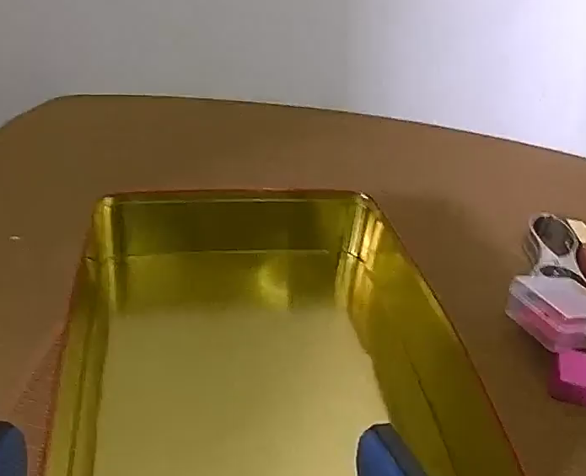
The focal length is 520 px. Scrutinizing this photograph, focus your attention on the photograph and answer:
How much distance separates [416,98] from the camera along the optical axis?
631 mm

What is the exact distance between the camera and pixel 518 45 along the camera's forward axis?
0.579 m

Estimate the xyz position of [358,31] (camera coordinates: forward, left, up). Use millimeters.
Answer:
(594, -88, 250)

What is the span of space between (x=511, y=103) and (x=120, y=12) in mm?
514

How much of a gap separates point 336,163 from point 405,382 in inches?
10.74

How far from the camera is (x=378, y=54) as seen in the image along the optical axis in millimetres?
607

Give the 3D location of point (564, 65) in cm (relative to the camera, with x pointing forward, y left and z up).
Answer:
(58.2, -36.4, 22.5)

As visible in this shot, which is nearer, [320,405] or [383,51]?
[320,405]

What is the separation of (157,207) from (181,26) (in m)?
0.371

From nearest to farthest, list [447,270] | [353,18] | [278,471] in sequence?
[278,471], [447,270], [353,18]

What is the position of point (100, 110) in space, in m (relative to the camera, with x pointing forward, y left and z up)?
(0.605, 0.236, 0.165)

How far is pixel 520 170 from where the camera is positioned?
0.537 metres

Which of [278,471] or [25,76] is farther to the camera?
[25,76]

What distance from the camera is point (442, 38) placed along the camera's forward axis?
58.7cm

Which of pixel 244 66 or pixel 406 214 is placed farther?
pixel 244 66

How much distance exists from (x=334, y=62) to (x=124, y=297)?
0.428 m

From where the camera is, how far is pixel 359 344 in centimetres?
30.3

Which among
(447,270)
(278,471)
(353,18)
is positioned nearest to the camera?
(278,471)

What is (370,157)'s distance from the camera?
0.524m

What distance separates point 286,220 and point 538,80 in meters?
0.454

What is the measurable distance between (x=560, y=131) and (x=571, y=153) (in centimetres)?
3.4

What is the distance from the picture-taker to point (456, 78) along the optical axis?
0.612 m

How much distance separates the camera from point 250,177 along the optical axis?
0.464 meters
